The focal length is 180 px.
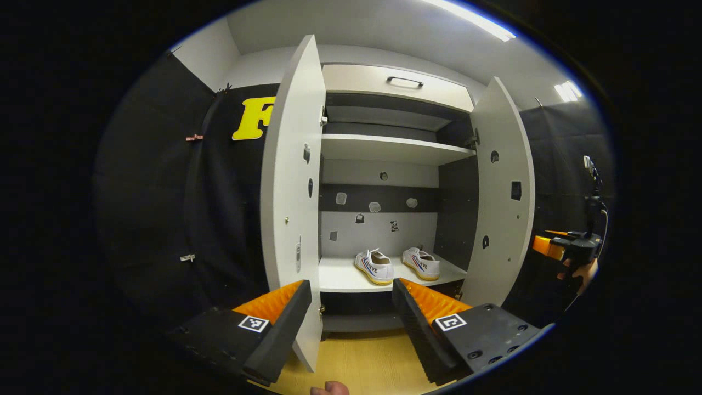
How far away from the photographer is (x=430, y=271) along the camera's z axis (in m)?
0.43

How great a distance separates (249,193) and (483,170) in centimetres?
96.9

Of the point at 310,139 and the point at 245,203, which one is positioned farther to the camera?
the point at 245,203

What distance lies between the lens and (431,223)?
0.71 m

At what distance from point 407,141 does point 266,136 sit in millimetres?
403

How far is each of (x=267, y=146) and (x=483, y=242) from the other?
1.810 feet

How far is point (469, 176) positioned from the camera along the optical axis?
19.00 inches

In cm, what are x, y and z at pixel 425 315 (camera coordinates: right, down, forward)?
(4.5, 7.9, 7.6)

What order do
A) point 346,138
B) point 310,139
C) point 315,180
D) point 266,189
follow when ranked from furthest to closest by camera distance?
point 346,138 > point 315,180 > point 310,139 > point 266,189

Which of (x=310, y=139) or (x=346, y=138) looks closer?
(x=310, y=139)

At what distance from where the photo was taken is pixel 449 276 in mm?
434

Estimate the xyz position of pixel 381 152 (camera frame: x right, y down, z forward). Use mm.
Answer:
(104, -176, 559)

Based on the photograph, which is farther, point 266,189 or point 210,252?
point 210,252

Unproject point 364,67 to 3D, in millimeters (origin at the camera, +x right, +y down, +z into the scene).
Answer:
(45, -476, 406)

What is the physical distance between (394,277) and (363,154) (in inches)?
18.60

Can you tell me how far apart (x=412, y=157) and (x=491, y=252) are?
452mm

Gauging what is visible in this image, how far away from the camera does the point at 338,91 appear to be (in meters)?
0.41

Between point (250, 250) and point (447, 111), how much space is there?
3.602 feet

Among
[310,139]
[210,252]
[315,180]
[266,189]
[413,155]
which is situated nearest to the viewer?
[266,189]

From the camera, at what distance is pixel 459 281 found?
451 millimetres

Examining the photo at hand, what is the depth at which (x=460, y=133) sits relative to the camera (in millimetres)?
508

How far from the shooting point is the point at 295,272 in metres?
0.21

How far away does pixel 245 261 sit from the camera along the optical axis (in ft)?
2.47
